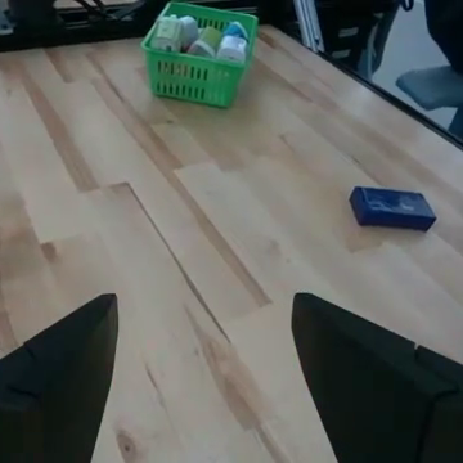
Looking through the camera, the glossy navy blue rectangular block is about 34.6 centimeters away.
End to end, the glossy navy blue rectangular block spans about 6.5 centimeters.
